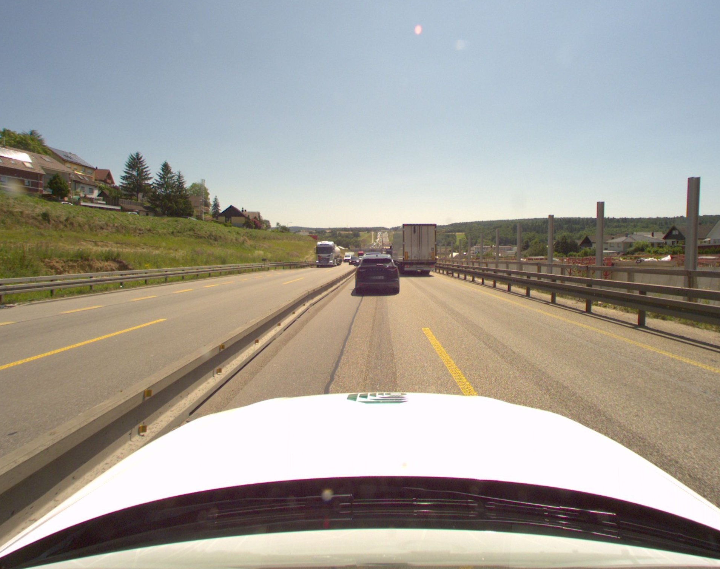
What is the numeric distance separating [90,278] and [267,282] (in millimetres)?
9092

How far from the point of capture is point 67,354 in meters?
6.32

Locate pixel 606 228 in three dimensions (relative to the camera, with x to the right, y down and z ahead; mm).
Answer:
(11461, -2553, 16438)

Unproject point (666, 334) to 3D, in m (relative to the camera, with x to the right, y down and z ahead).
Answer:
(5.79, 0.93, 6.79)

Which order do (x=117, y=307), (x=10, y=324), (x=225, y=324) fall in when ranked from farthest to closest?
1. (x=117, y=307)
2. (x=10, y=324)
3. (x=225, y=324)

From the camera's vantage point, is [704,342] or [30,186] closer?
[704,342]

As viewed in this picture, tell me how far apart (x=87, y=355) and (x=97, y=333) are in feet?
7.01

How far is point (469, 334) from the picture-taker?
703 cm

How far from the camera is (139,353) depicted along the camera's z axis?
246 inches

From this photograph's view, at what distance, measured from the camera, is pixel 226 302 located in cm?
1305

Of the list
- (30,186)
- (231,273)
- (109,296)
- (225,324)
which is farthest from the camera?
(30,186)

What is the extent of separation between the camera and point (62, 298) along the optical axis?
48.9 feet

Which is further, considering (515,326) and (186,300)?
(186,300)

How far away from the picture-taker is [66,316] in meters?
10.6

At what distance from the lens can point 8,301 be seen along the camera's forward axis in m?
13.3

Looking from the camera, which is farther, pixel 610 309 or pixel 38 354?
pixel 610 309

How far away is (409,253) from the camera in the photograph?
27547 mm

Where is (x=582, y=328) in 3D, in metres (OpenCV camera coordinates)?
(4.66, 0.89, 7.57)

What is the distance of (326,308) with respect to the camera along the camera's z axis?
439 inches

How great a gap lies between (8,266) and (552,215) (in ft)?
94.6

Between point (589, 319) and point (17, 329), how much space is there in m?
13.2

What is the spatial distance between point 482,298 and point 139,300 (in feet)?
42.1

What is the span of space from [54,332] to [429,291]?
12.2 meters
